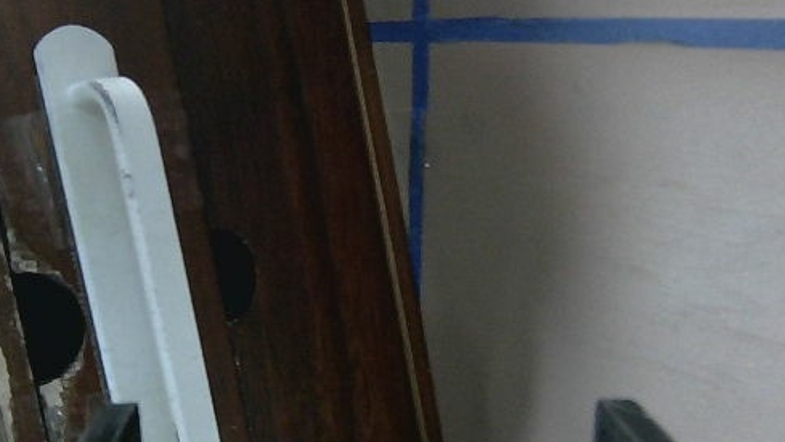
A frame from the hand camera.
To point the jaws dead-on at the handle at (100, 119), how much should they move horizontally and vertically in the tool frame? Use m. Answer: In the gripper's own frame, pointing the fingers straight at the handle at (100, 119) calls for a shift of 0.086 meters left and 0.055 meters up.
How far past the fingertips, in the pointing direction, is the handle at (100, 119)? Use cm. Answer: 10.9 centimeters or so.
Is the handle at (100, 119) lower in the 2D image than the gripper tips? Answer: No.
